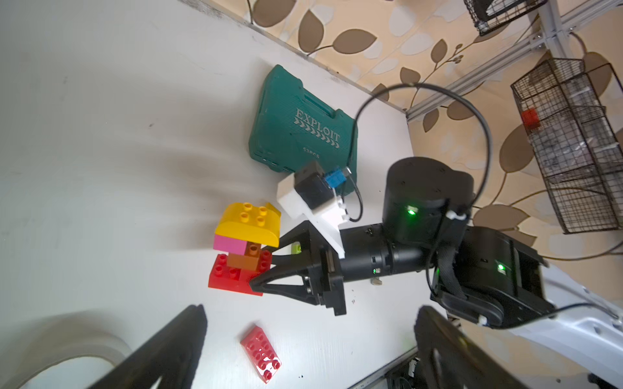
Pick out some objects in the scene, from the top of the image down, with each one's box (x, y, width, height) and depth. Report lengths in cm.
1. green plastic tool case: [249, 65, 108, 117], 41.4 cm
2. red toy brick: [521, 108, 19, 23], 55.1 cm
3. red toy brick: [208, 250, 64, 46], 25.0 cm
4. red toy brick: [240, 326, 41, 57], 31.7 cm

